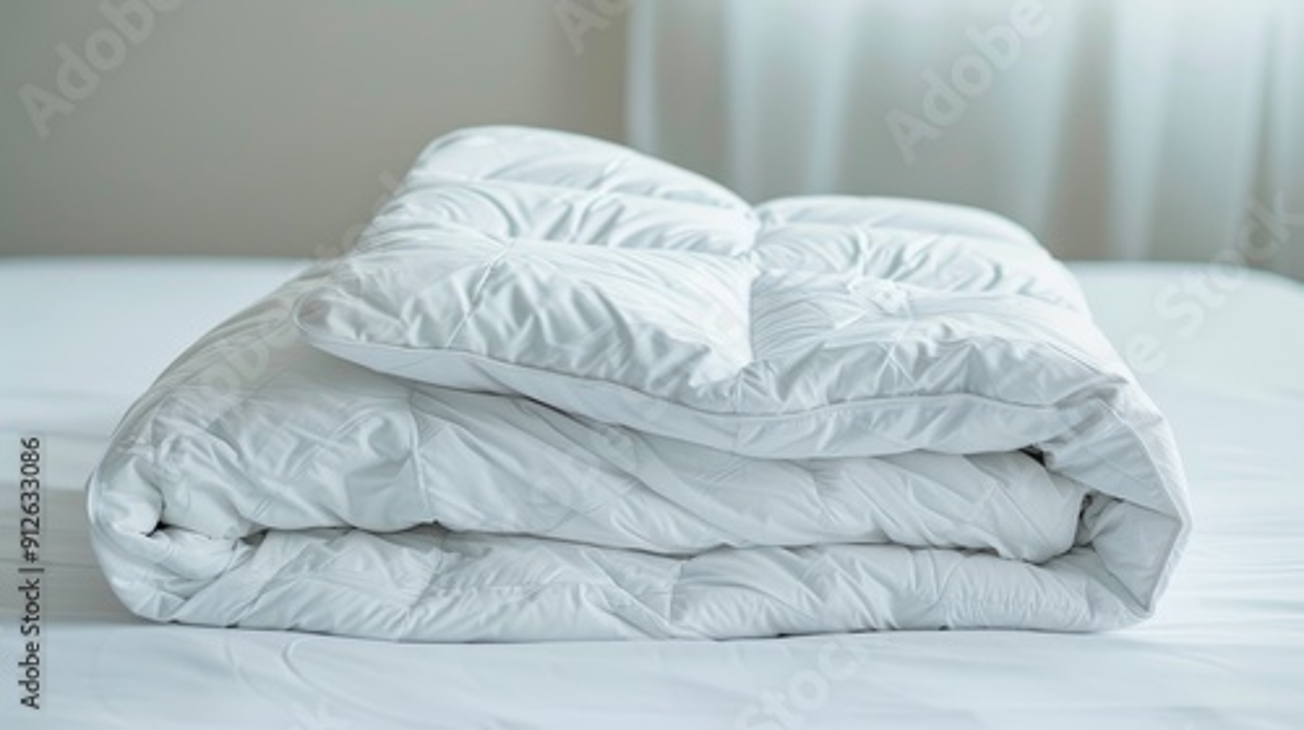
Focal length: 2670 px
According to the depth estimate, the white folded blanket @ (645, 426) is 147 cm from the camera.
